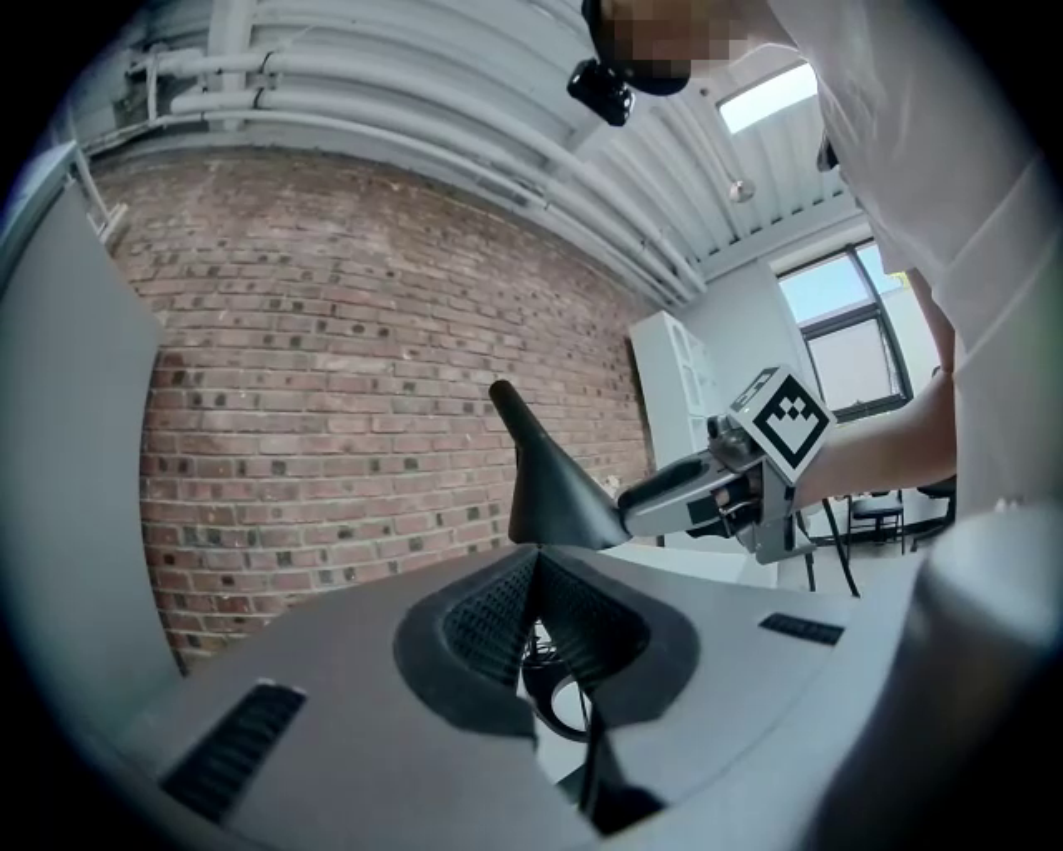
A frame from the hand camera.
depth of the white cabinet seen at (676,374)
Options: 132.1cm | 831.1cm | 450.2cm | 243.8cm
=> 132.1cm
